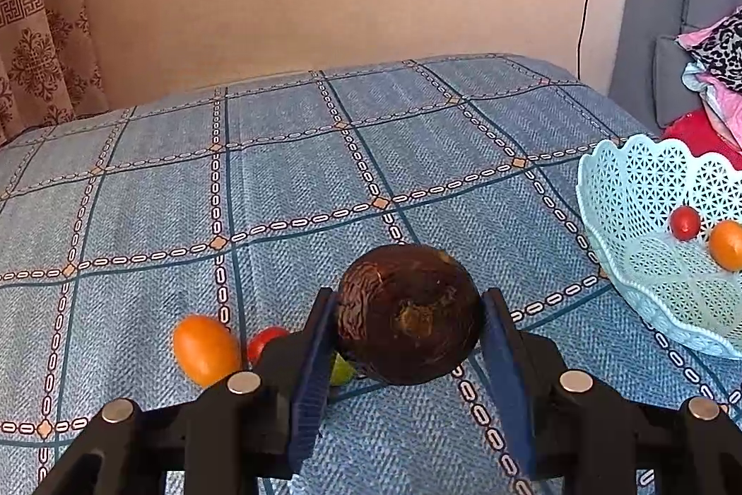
Question: width check, the dark brown wrinkled fruit vs 63 millimetres: is it wider
Answer: no

Question: The dark brown wrinkled fruit is how far from the camera?
Answer: about 105 millimetres

Question: i need the depth for the red tomato located at 684,221
Answer: about 289 millimetres

